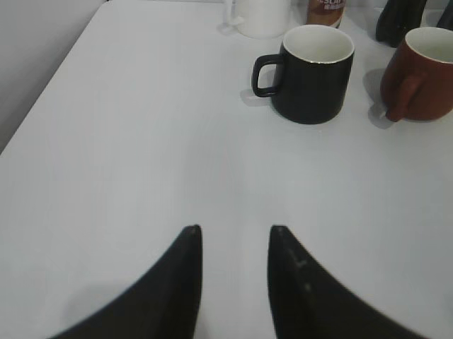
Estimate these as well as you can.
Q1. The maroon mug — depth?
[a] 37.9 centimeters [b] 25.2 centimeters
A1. a

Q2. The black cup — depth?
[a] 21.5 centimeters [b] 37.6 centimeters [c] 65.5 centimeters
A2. b

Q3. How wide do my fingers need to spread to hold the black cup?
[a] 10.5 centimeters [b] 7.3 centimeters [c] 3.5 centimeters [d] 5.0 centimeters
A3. a

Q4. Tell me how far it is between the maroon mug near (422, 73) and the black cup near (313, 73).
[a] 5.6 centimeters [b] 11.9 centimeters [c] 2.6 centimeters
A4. b

